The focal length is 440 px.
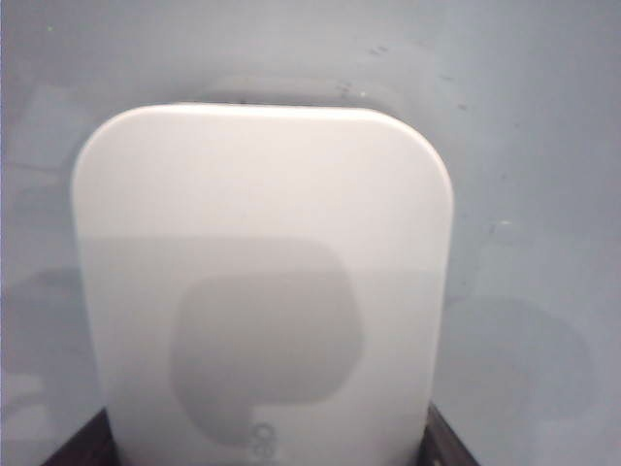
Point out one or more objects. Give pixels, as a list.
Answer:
- whiteboard eraser [262,272]

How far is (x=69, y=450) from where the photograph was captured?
8.0 centimetres
